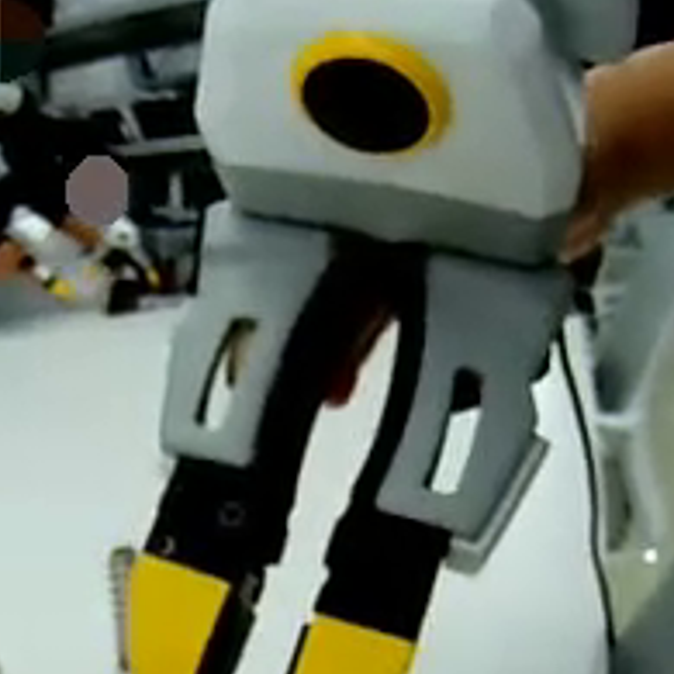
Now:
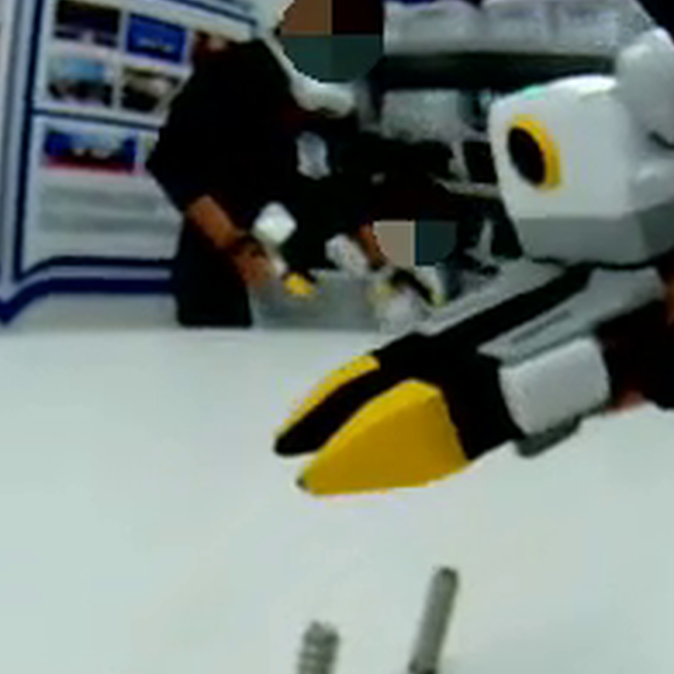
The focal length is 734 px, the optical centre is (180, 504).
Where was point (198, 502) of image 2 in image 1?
out of view
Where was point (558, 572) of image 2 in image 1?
hidden
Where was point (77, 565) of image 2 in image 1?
out of view
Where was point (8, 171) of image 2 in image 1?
out of view
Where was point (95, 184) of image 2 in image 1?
out of view
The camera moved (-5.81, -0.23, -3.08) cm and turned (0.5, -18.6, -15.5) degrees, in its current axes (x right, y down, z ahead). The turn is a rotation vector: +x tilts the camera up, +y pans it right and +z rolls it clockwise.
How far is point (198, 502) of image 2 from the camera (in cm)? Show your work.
Match in image 1: out of view, so can't triangulate
Estimated depth: about 54.4 cm
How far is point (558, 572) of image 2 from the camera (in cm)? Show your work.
Match in image 1: hidden, so can't triangulate
Estimated depth: about 47.3 cm
